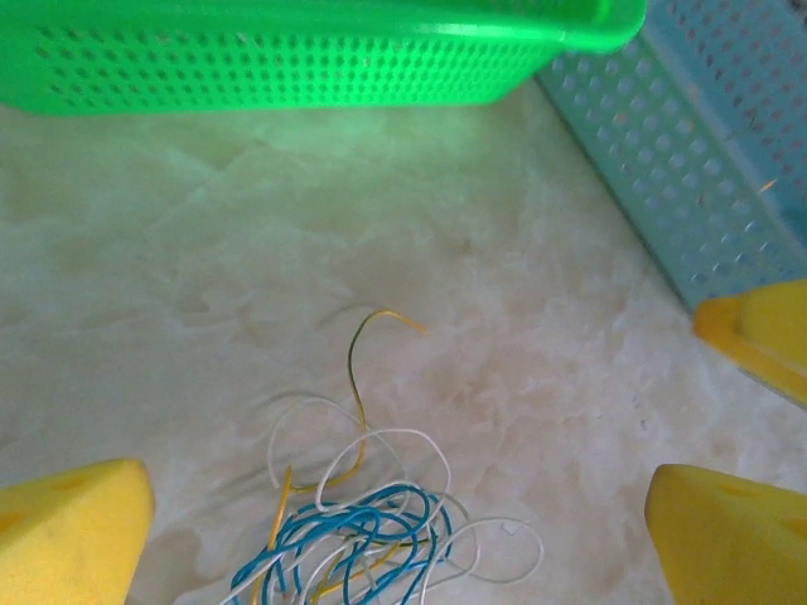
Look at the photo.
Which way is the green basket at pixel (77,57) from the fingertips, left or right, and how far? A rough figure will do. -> 120 mm to the left, more or less.
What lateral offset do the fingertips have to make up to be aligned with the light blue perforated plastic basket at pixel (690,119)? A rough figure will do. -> Roughly 174 mm to the right for the light blue perforated plastic basket at pixel (690,119).
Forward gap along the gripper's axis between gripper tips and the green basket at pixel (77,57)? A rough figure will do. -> The green basket at pixel (77,57): 134 mm.
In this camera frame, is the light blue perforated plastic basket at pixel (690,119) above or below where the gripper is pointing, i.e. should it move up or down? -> I'd say up.
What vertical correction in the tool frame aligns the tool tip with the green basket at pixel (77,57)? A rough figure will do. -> In the gripper frame, the vertical correction needed to align with the green basket at pixel (77,57) is 75 mm up.
